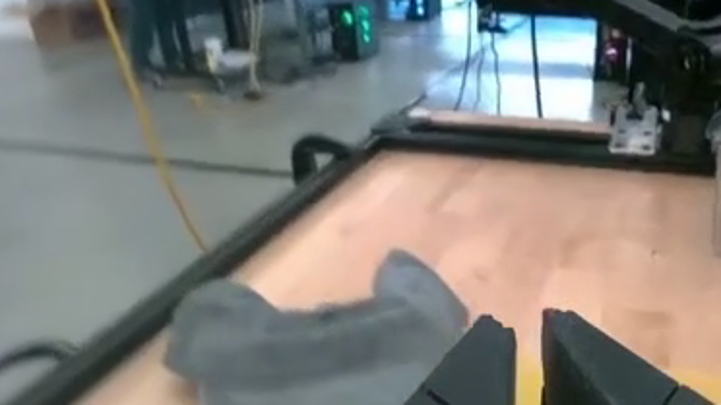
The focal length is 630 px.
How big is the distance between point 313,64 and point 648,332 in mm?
4664

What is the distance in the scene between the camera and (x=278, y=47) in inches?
184.42

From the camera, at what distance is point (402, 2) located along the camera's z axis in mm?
5114

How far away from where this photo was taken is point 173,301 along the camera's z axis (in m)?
0.49

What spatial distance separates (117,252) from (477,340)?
2497mm

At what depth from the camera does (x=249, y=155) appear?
10.718 ft

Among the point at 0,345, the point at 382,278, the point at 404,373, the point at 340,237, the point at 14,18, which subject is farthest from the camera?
the point at 14,18

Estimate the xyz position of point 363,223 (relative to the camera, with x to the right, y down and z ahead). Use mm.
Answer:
(5, 21, 617)

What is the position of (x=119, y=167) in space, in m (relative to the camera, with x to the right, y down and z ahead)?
(-1.137, -0.165, 3.239)

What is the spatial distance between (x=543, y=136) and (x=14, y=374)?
1.56 metres

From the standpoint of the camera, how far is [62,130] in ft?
12.52

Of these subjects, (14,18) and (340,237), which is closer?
(340,237)

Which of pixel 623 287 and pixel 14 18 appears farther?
pixel 14 18

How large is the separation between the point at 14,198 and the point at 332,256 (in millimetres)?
2805

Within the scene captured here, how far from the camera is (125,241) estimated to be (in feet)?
8.20

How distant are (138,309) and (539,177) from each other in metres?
0.42

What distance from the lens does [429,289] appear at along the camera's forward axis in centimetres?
41.3

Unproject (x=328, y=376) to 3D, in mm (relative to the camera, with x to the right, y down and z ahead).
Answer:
(-16, 94, 344)

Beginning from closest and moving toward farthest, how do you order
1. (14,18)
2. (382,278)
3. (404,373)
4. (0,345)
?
(404,373), (382,278), (0,345), (14,18)

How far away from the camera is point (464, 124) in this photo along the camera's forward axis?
0.83 m

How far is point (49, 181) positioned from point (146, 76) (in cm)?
176.9

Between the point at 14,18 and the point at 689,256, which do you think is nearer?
the point at 689,256

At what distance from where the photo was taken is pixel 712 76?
1.982 ft
